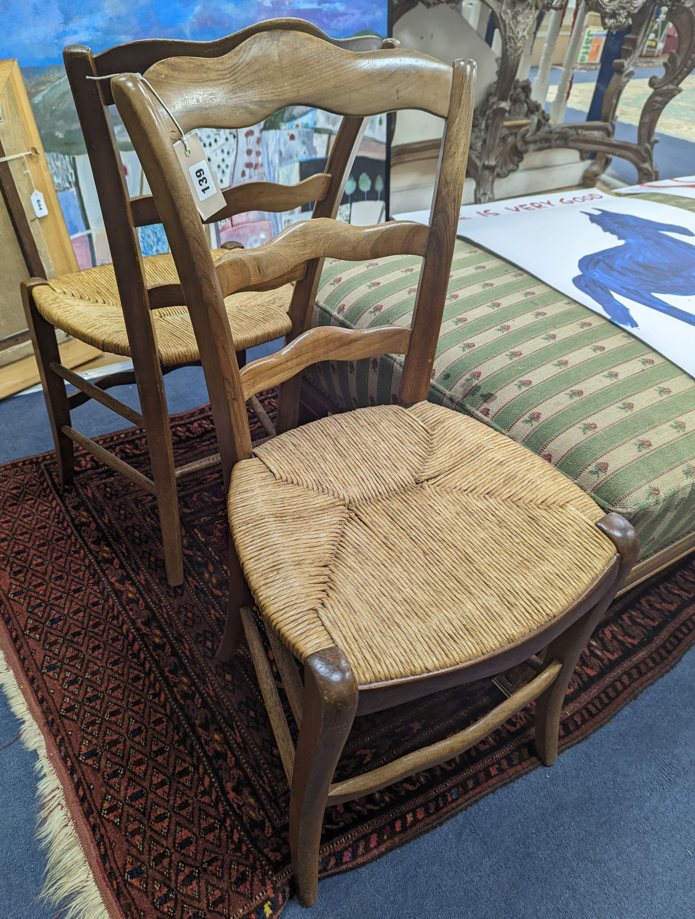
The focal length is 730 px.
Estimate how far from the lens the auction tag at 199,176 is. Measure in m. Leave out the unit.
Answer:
0.71
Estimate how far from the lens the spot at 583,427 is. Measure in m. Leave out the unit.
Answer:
0.98
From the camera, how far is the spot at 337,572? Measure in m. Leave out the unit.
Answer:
0.74
